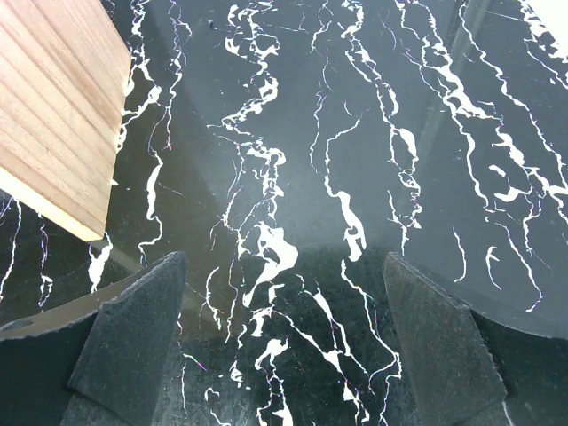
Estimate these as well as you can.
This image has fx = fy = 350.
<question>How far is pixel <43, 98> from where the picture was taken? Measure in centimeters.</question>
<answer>I'd estimate 21.4 cm.</answer>
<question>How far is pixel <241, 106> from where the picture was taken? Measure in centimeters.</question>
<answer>I'd estimate 29.7 cm.</answer>
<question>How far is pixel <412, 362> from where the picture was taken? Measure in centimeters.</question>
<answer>I'd estimate 11.7 cm.</answer>
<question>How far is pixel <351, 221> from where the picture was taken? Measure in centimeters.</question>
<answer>I'd estimate 23.7 cm.</answer>
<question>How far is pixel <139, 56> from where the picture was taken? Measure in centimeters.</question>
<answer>I'd estimate 34.4 cm.</answer>
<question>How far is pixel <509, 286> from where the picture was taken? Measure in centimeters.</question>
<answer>I'd estimate 20.7 cm.</answer>
